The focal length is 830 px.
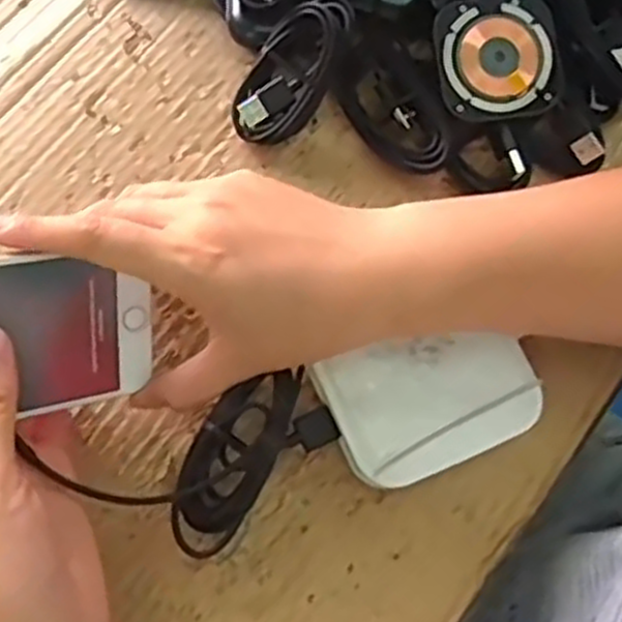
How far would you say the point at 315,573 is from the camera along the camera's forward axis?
368 millimetres

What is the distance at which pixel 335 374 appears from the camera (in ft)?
1.186

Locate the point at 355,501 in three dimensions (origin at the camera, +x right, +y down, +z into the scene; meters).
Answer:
(0.019, 0.082, 0.378)

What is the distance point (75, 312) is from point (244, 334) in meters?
0.068

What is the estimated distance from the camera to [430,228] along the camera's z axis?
0.341m

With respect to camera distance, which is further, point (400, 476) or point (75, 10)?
point (75, 10)

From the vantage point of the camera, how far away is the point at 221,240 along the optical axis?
310 mm

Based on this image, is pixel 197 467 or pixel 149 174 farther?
pixel 149 174

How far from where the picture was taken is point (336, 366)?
0.362 m

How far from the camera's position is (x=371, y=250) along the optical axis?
0.327m

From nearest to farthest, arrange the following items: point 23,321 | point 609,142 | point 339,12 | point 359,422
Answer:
point 23,321 < point 359,422 < point 339,12 < point 609,142

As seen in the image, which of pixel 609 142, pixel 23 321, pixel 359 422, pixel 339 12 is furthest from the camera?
pixel 609 142

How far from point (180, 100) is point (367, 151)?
0.100m

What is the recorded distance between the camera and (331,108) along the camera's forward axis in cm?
42.3

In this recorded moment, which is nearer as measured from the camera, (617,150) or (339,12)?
(339,12)

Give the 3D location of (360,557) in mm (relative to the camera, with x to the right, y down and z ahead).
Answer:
(20, 104, 372)

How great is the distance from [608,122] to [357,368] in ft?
0.652

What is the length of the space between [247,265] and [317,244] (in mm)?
30

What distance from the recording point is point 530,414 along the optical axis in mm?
377

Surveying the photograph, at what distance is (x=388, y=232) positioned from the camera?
0.337 m

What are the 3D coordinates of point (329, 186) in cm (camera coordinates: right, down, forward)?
(0.9, -6.2, 41.2)

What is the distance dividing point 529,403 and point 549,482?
44 millimetres

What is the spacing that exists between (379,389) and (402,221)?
7.3 centimetres
